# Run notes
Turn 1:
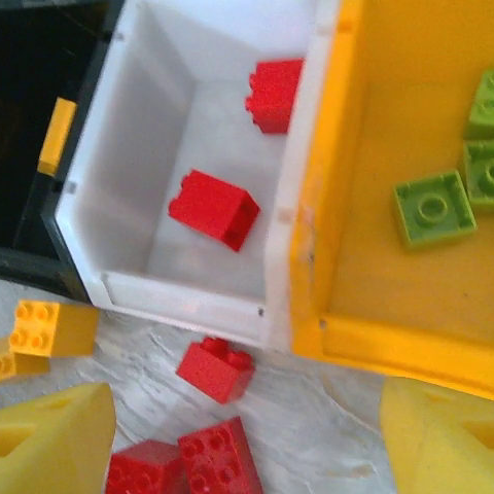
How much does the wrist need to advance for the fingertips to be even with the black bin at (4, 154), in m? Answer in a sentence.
It's 0.222 meters.
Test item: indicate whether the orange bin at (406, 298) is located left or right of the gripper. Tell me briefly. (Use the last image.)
Right, that's it.
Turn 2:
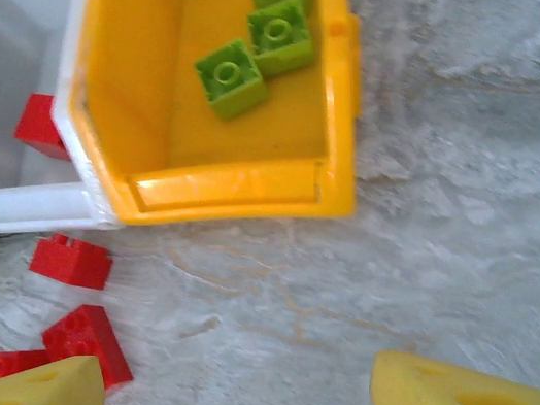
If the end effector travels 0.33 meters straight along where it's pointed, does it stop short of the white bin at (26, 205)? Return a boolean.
false
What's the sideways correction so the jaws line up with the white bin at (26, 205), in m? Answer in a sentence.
I'd say 0.117 meters left.
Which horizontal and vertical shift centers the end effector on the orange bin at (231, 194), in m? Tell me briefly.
0.001 meters left and 0.003 meters up.
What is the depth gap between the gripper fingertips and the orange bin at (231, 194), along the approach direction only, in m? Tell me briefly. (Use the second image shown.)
Approximately 0.106 meters.
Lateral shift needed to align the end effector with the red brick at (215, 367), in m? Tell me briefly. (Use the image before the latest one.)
Approximately 0.014 meters left.
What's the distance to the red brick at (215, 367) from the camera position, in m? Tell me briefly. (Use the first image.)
Close to 0.207 meters.
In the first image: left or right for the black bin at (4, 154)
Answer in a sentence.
That's left.
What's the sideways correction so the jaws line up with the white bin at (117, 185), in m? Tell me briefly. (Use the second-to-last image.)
Something like 0.070 meters left.
